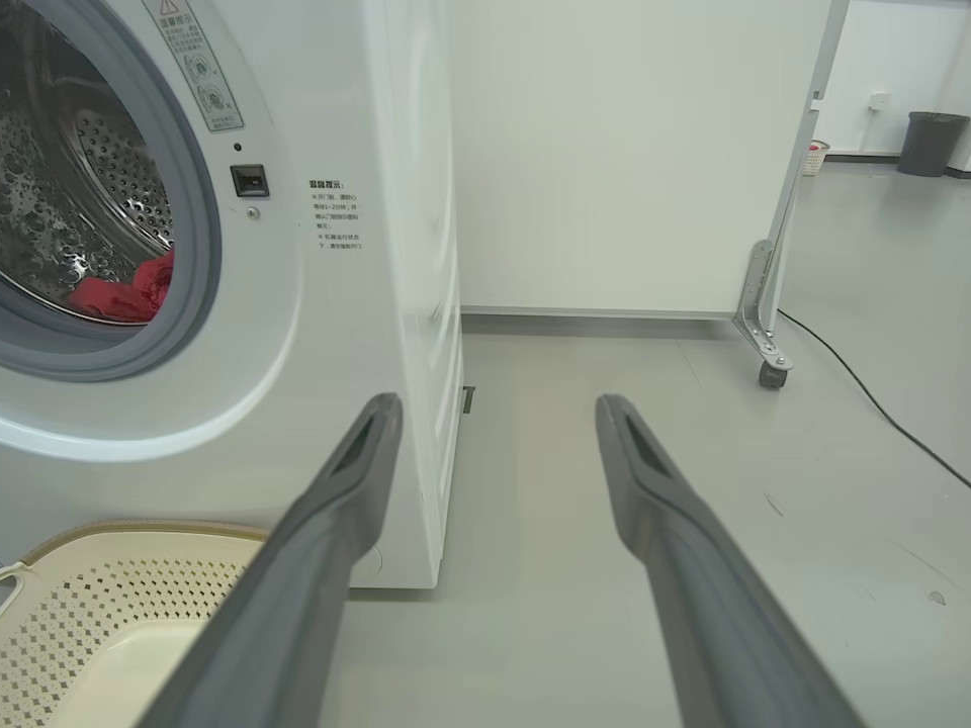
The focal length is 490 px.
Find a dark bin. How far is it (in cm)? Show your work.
Pixel: (933, 142)
Edges: (904, 137), (953, 149)
Apparent span = √((953 − 904)² + (149 − 137)²) = 50 px
Physical span ≈ 25.0 cm
Distance from the camera = focal length × physical span / apparent span = 490 × 25.0 / 50 = 245.0 cm
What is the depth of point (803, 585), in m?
0.58
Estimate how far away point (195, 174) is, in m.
0.33
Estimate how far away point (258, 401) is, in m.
0.41
